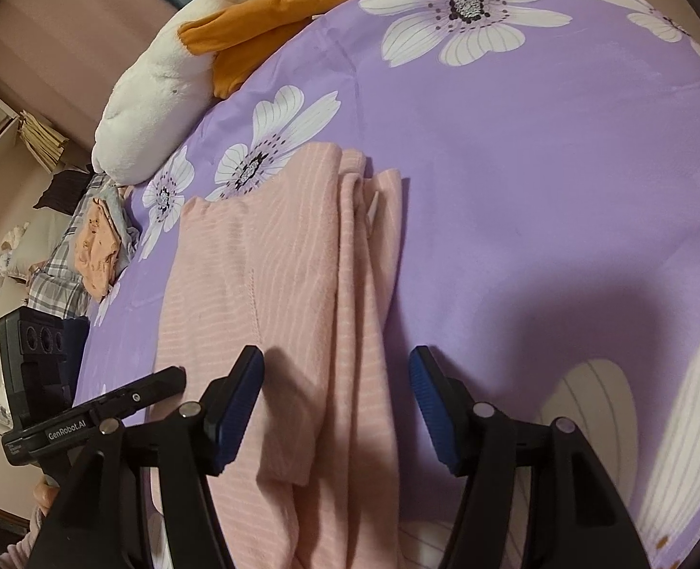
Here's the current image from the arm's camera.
* **the surface at 372,244 rearward offset from the surface at 397,425:** 3 centimeters
* **the surface at 484,302 camera depth:** 11 centimeters
* **the surface at 331,47 compared to the surface at 587,228, nearer:** The surface at 587,228
